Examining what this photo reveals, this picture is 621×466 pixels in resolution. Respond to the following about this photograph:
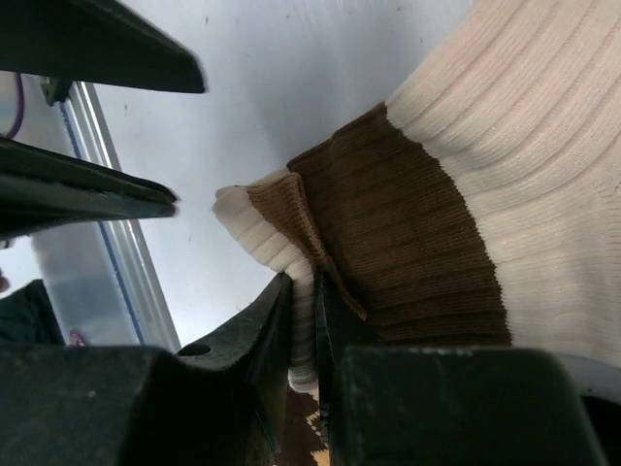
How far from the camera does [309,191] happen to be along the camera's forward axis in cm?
14.3

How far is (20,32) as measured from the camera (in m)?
0.097

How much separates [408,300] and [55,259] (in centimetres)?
62.2

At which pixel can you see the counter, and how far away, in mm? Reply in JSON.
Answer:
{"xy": [252, 87], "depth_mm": 161}

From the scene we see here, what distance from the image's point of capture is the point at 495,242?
103mm

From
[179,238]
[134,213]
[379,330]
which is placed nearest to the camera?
[134,213]

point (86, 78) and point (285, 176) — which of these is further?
point (285, 176)

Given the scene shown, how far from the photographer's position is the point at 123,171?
11.49 inches

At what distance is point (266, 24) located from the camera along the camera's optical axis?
0.146m

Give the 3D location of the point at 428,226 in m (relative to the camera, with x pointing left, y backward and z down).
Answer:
(-0.033, -0.115, -0.001)

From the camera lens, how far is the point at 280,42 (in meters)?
0.143

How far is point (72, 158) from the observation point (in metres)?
0.087

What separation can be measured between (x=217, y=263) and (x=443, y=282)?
0.145 m

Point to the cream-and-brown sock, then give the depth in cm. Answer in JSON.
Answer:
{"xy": [505, 146], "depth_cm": 9.2}

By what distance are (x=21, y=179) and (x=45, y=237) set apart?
2.053ft

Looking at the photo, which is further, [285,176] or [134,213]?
[285,176]

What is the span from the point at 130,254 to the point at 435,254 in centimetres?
28.5

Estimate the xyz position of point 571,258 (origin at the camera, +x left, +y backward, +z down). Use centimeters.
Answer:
(-6.2, -9.3, 0.7)

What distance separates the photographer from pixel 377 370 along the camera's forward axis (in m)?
0.033
